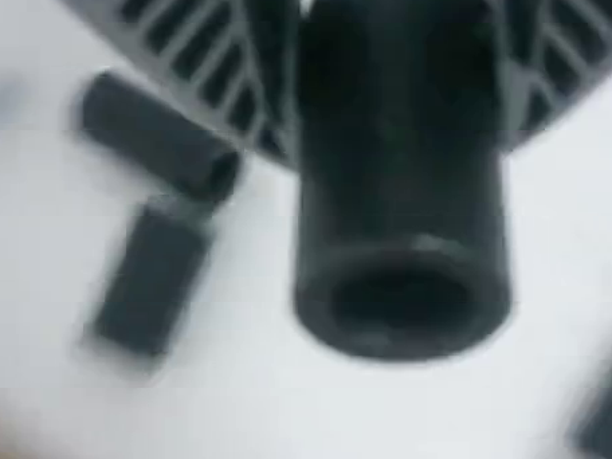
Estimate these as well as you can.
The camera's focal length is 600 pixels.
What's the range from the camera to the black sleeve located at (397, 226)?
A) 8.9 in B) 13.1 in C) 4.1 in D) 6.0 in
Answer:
C)
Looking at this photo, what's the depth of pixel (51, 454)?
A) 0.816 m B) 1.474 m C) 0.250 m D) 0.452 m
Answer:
C)
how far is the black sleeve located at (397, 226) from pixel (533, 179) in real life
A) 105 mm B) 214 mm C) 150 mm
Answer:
C)
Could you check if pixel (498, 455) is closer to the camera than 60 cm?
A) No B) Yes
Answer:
B)
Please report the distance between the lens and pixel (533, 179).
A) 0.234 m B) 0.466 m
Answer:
A)
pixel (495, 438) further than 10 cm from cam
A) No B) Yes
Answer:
B)
